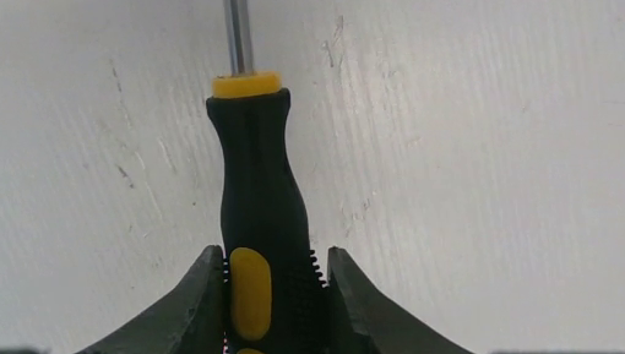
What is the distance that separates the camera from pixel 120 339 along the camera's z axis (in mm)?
81

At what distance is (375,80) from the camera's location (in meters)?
0.221

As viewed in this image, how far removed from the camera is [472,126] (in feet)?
0.755

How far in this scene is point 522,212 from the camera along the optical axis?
0.243 metres

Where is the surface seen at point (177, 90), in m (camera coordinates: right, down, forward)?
(-0.056, -0.036, 0.217)

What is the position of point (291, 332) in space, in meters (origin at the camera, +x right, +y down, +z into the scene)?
(-0.005, 0.038, 0.127)

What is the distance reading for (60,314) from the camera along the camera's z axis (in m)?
0.241

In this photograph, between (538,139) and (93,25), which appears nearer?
(93,25)

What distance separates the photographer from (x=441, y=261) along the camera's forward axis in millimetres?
247

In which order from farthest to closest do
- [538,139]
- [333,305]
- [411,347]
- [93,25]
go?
1. [538,139]
2. [93,25]
3. [333,305]
4. [411,347]

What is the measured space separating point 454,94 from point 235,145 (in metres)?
0.131

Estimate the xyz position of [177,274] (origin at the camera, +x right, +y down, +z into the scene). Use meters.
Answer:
(-0.063, 0.045, 0.240)

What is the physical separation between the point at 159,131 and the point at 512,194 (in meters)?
0.157

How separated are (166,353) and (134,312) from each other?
185mm

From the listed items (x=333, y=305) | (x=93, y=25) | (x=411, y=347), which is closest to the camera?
(x=411, y=347)

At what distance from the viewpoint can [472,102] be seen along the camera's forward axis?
22.7 cm

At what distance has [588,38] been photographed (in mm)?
223

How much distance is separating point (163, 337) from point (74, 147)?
0.537 feet

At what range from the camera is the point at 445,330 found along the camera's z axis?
258 millimetres

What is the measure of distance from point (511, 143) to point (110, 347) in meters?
0.198

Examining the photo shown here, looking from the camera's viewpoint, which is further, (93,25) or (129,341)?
(93,25)

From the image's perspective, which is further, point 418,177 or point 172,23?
point 418,177

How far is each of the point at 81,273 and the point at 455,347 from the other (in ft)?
0.664
